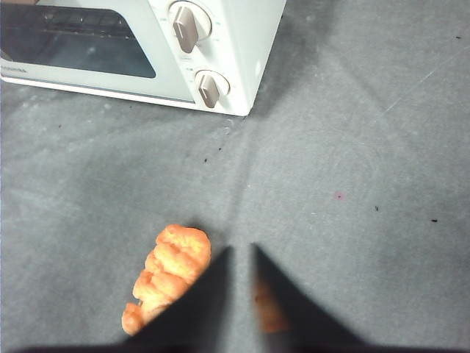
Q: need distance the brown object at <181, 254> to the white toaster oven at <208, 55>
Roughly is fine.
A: 183 millimeters
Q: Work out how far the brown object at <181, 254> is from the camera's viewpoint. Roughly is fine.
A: 305 millimeters
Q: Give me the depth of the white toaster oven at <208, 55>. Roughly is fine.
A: 299 millimeters
